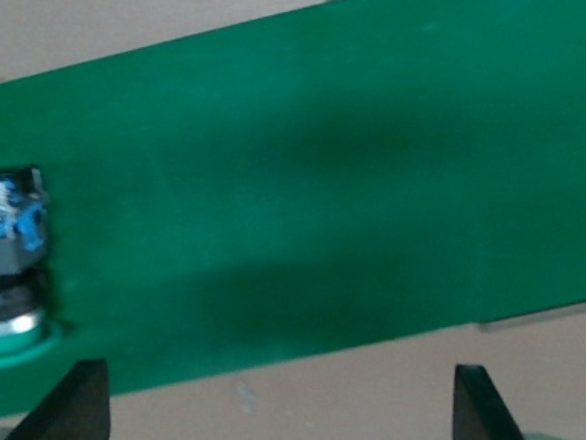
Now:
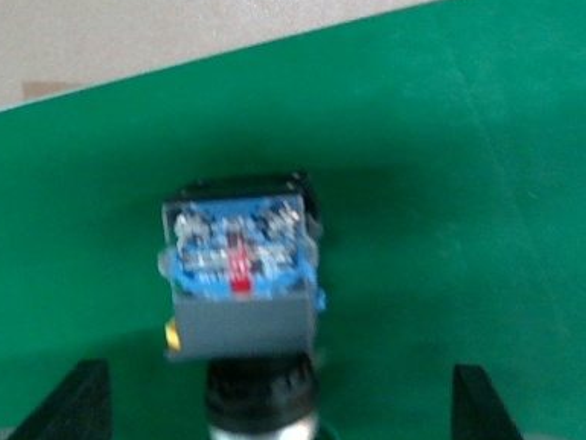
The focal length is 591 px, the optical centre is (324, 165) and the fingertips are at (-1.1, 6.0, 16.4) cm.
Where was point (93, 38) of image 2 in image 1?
[2, 44]
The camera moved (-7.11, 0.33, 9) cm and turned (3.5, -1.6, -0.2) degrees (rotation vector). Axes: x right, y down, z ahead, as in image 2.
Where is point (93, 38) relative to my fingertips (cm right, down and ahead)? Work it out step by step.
Same point in image 1: (2, 44)
Lens distortion: small
Without the rotation = (2, 44) rotated by (-3.5, 1.6, 0.2) degrees = (27, 82)
Disparity in x = 27 - 93 = -66 px
Pixels from centre = 27 - 324 = -297 px
Depth = (focal length * move right - pixels from centre * move ahead) / disparity = (591 * (-7.11) - (-297) * 9) / (-66) = (-4202.01 - (-2673)) / (-66) = -1529.01 / (-66) = 23.2 cm
Right of the camera = (x - centre x) * depth / focal length = (93 - 324) * 23.2 / 591 = -9.1 cm
Down from the camera = (y - centre y) * depth / focal length = (38 - 165) * 23.2 / 591 = -5.0 cm
From the fingertips = (right, down, depth) - fingertips = (-9.1, -5.0, 23.2) - (-1.1, 6.0, 16.4) = (-8.0, -11.0, 6.8) cm
Between the fingers? no
